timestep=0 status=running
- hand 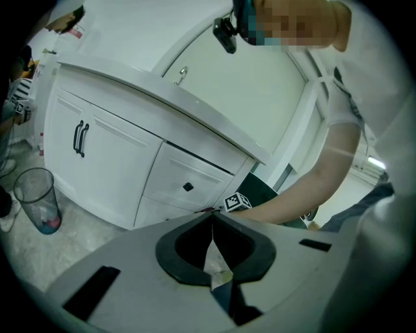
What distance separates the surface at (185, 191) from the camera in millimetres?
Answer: 352 millimeters
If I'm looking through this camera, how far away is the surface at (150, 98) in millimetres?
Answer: 216 millimeters
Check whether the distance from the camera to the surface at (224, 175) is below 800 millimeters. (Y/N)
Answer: Y
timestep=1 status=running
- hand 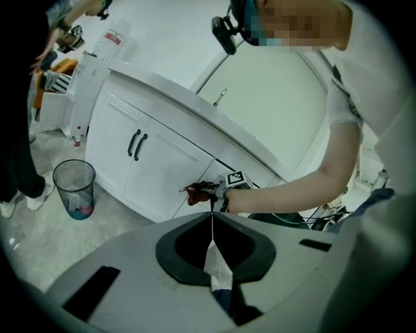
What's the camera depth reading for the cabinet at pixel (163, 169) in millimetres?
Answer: 374 millimeters
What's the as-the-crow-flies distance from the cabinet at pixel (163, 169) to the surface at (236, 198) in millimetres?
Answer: 296 millimeters
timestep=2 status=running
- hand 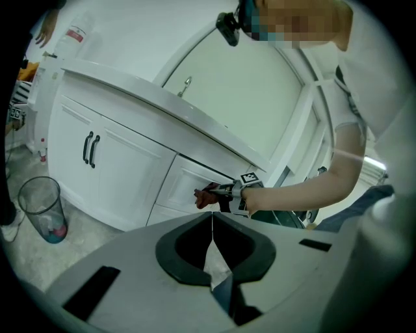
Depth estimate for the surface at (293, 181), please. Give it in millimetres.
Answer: 1747 millimeters
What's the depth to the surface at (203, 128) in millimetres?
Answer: 275 millimeters
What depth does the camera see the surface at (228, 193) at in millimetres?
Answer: 340 millimeters
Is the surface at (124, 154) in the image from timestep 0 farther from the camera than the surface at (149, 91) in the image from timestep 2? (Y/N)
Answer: Y
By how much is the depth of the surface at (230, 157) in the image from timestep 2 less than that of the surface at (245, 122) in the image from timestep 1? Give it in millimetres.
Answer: 555 millimeters
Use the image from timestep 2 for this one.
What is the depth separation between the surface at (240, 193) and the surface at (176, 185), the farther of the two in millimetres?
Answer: 51 millimeters
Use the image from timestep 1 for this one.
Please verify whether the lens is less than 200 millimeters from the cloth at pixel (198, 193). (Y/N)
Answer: N
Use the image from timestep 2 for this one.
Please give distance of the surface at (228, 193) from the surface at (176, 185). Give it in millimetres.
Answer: 188 millimeters
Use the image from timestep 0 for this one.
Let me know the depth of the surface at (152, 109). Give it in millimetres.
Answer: 231 millimeters
